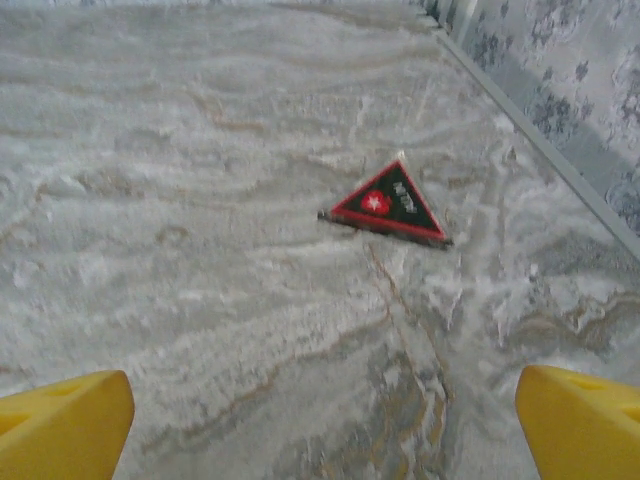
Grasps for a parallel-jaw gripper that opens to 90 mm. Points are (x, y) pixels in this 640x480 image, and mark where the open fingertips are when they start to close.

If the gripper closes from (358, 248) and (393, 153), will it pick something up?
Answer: Yes

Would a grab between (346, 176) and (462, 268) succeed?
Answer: Yes

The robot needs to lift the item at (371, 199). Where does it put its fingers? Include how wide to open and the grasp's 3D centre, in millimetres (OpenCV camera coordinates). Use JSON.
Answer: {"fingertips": [[349, 169], [461, 272]], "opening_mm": 86, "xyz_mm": [42, -13, 207]}

